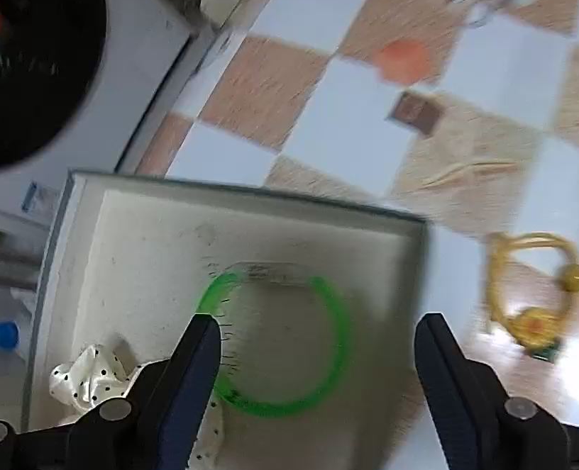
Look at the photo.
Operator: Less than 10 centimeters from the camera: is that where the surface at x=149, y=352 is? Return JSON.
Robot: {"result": false}
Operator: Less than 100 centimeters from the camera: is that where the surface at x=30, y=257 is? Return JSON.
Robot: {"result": true}
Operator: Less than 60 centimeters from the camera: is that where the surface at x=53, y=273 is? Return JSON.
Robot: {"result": true}
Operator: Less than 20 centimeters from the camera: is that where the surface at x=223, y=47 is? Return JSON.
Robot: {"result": false}
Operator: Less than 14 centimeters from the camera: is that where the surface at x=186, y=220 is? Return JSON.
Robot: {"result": false}
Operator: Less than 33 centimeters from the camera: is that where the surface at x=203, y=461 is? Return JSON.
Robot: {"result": true}
